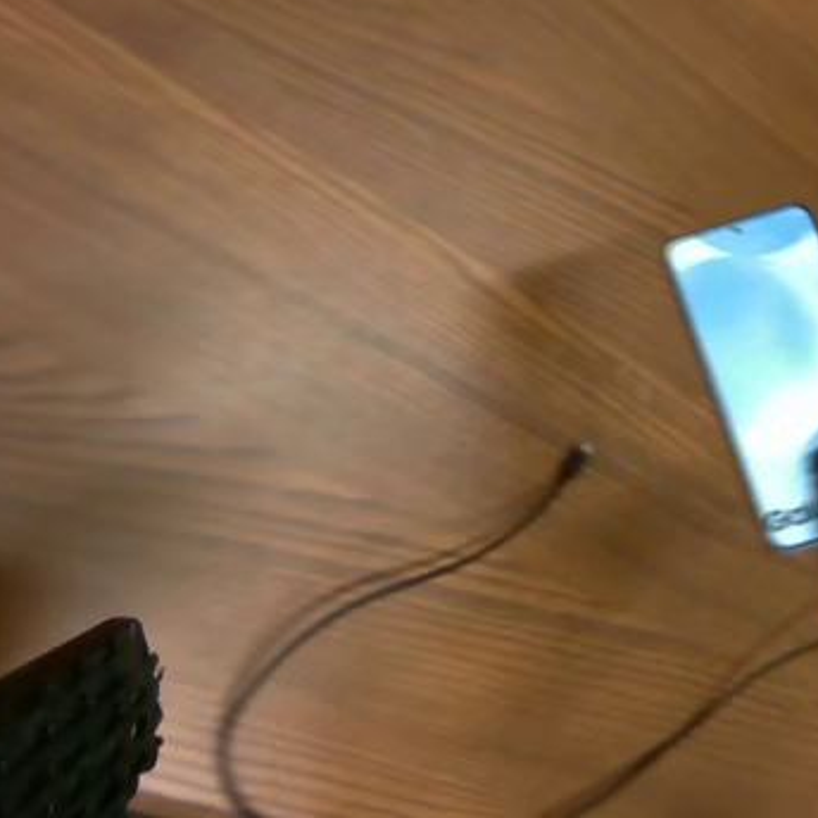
### Would moving the gripper 0.5 m in its pointing direction leave it still before the phone at (793,369)?
Nope

### Is the phone at (793,369) sitting left or right of the fingertips?
right

